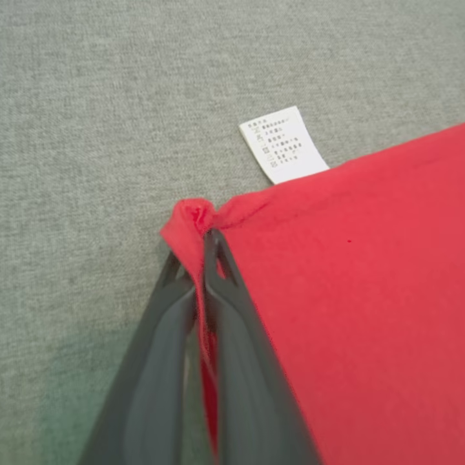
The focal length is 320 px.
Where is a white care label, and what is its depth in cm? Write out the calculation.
Position in the image: (283, 145)
Edges: (266, 114), (299, 177)
Span in pixels = sqrt((299 - 266)^2 + (177 - 114)^2) = 71 px
True span: about 3.0 cm
Distance from the camera = focal length * true span / span in pixels = 320 * 3.0 / 71 = 13.5 cm
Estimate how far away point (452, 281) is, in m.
0.114
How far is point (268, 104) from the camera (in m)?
0.132
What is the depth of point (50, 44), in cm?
12.9
